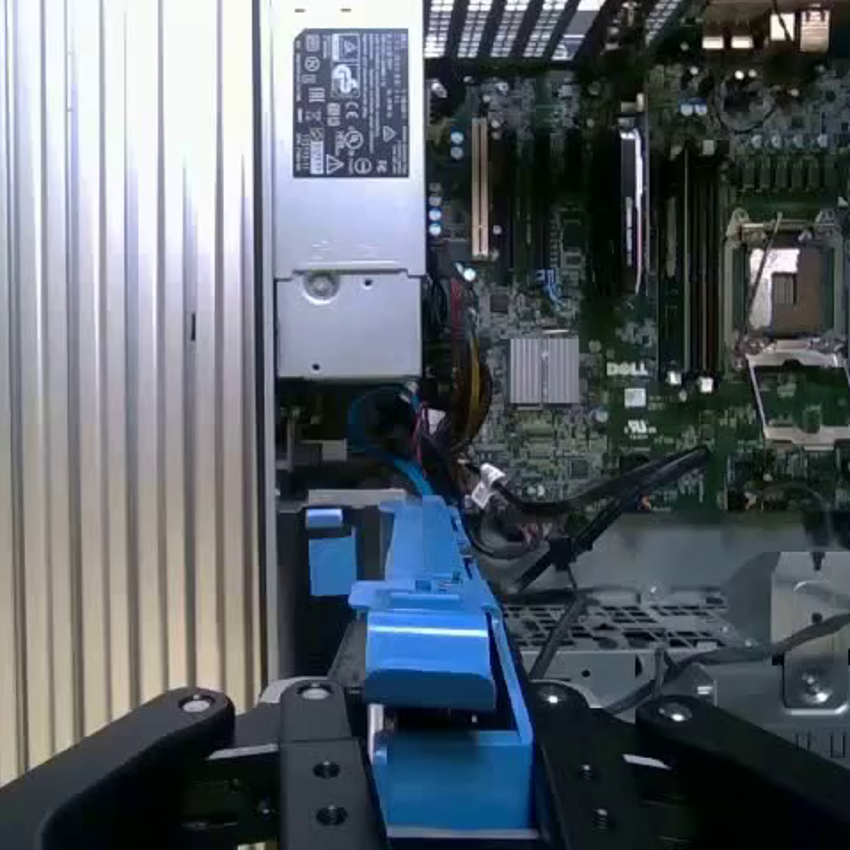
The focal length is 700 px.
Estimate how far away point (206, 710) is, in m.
0.103
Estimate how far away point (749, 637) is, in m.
0.388
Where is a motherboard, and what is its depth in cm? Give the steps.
Pixel: (620, 362)
Endpoints: (672, 63), (682, 508)
Span in the image = sqrt((682 - 672)^2 + (508 - 63)^2) = 445 px
True span ≈ 27.9 cm
Distance = focal length * true span / span in the image = 700 * 27.9 / 445 = 43.9 cm
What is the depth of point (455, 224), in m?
0.437
